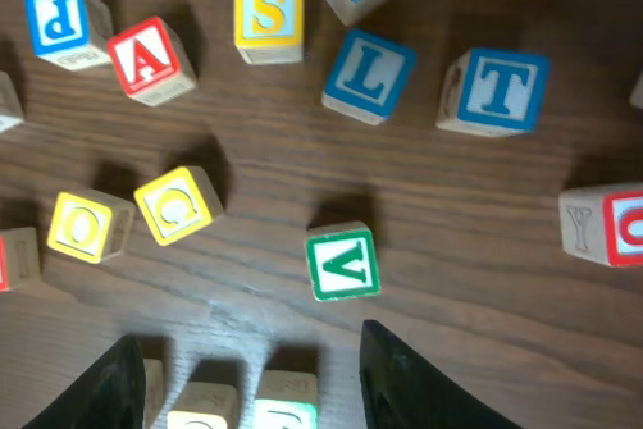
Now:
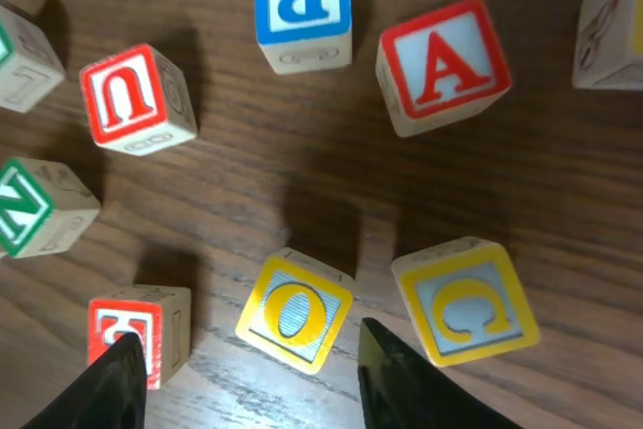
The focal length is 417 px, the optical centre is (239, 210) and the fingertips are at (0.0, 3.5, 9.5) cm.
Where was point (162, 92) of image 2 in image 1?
out of view
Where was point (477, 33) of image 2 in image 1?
[159, 39]
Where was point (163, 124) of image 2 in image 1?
out of view
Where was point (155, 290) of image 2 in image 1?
[8, 230]
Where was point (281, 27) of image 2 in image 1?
[48, 42]
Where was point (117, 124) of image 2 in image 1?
out of view
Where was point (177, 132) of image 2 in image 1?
[3, 119]
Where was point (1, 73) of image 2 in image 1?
out of view
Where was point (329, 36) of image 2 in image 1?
[79, 46]
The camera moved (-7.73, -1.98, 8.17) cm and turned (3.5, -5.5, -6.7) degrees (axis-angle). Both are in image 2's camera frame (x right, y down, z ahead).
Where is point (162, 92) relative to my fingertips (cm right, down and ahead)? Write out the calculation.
Match in image 1: out of view, so can't triangulate
Depth by eye ≈ 14.4 cm
Right of the camera = (x - centre x) · depth / focal length = (162 - 239) · 14.4 / 417 = -2.7 cm
Down from the camera = (y - centre y) · depth / focal length = (92 - 210) · 14.4 / 417 = -4.1 cm
From the fingertips = (right, down, depth) - fingertips = (-2.7, -4.1, 14.4) - (0.0, 3.5, 9.5) = (-2.7, -7.6, 4.9) cm
Between the fingers? no
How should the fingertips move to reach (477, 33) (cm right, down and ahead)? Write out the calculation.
Match in image 1: (159, 39)
Lens distortion: small
Corrected for the turn = (159, 39) rotated by (-3.5, 5.5, 6.7) degrees = (219, 64)
Shift in x = 219 - 477 = -258 px
Pixels from centre = 219 - 239 = -20 px
Depth = (focal length · move right - pixels from centre · move ahead) / shift = (417 · (-7.73) - (-20) · 8.17) / (-258) = (-3223.41 - (-163.4)) / (-258) = -3060.01 / (-258) = 11.9 cm
Right of the camera = (x - centre x) · depth / focal length = (477 - 239) · 11.9 / 417 = 6.8 cm
Down from the camera = (y - centre y) · depth / focal length = (33 - 210) · 11.9 / 417 = -5.1 cm
From the fingertips = (right, down, depth) - fingertips = (6.8, -5.1, 11.9) - (0.0, 3.5, 9.5) = (6.8, -8.6, 2.4) cm
Between the fingers? no
